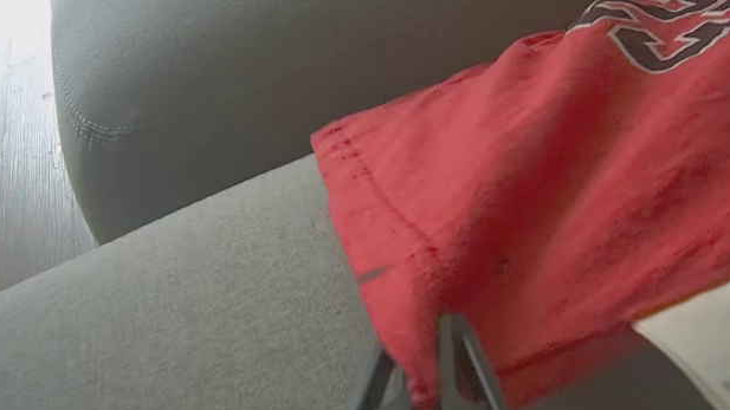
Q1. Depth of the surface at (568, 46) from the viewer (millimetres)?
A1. 213 millimetres

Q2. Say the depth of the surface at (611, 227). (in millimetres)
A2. 147 millimetres

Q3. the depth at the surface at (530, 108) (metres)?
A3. 0.19 metres

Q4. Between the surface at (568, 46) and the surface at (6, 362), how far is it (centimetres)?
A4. 23 centimetres

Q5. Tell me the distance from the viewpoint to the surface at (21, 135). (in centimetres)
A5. 106 centimetres

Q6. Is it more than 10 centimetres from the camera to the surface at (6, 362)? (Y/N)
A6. Y

